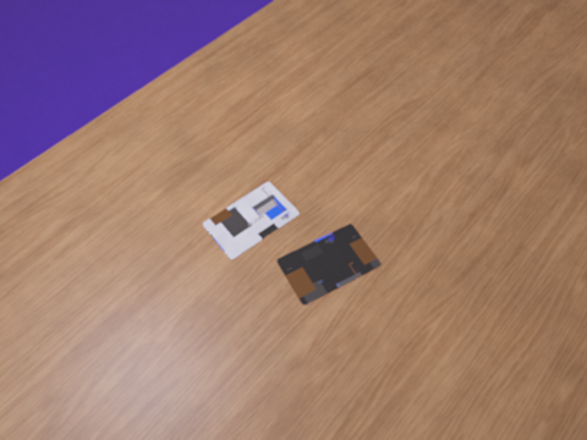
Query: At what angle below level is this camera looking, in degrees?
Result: 57°
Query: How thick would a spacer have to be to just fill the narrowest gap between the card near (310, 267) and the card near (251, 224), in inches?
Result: 1.1 in
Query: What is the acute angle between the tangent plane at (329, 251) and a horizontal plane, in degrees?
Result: 0°
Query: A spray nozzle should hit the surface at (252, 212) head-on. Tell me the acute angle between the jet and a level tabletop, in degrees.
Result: 90°
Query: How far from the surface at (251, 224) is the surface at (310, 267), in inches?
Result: 3.0 in
